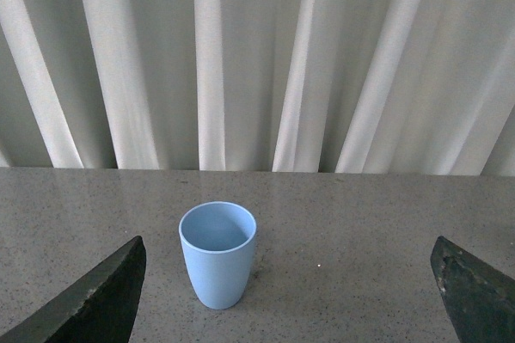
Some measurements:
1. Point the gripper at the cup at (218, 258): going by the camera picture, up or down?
Nudge it down.
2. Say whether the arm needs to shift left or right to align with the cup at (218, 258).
Left, no doubt.
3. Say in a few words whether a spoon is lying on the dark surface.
No, there's no spoon.
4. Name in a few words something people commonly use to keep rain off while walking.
An umbrella.
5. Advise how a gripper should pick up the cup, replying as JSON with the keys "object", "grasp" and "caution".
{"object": "cup", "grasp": "close the fingers on opposite sides of the rim or upper wall", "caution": "grip gently so the wall is not squeezed out of shape, and keep it level when lifting"}
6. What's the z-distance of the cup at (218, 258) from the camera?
Around 31.7 centimeters.
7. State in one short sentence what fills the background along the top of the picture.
It is a pale grey curtain hanging in folds.
